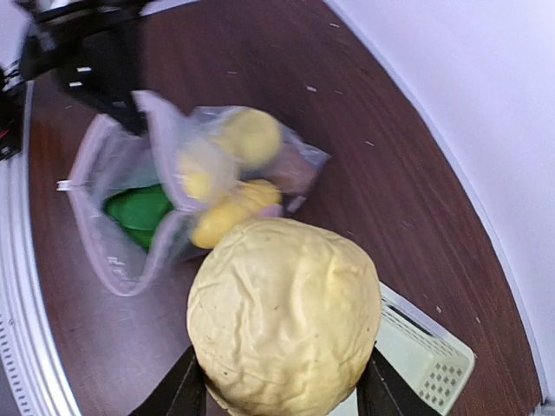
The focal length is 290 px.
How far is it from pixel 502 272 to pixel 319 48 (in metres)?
0.538

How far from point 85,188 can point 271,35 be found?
1.515 ft

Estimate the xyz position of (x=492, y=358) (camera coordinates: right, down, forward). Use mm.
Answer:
(346, 251, 352)

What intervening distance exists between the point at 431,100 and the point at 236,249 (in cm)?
53.0

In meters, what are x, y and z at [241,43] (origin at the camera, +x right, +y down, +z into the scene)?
(-0.077, -0.311, 0.503)

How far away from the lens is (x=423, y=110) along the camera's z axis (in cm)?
49.4

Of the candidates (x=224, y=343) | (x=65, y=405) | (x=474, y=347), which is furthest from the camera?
(x=474, y=347)

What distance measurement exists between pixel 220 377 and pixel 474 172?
524 mm

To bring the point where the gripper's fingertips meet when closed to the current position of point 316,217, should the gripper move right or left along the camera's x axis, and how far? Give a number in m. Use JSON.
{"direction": "right", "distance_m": 0.047}

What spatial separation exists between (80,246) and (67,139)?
0.199 meters

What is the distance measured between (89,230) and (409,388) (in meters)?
0.256

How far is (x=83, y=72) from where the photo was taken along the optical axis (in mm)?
151

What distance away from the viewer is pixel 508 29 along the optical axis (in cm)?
27.5

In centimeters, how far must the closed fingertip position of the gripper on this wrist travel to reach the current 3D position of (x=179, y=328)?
29.7

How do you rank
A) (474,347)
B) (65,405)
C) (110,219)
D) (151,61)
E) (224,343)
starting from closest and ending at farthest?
1. (224,343)
2. (110,219)
3. (65,405)
4. (474,347)
5. (151,61)

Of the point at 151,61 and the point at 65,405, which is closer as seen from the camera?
the point at 65,405

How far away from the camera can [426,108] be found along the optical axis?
1.620 feet

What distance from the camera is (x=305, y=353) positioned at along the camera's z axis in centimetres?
6.8

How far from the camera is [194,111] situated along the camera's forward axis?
442mm

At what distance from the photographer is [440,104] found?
1.504 ft

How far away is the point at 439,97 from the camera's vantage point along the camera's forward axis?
456 millimetres

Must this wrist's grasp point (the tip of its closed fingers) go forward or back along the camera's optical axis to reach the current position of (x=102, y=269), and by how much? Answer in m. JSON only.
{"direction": "forward", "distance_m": 0.116}

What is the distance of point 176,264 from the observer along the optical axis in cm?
36.3

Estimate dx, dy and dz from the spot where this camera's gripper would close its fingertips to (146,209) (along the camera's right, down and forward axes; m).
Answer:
(-0.132, -0.051, 0.170)

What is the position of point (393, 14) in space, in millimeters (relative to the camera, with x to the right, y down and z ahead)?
(217, -374, 461)

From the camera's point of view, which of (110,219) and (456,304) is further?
(456,304)
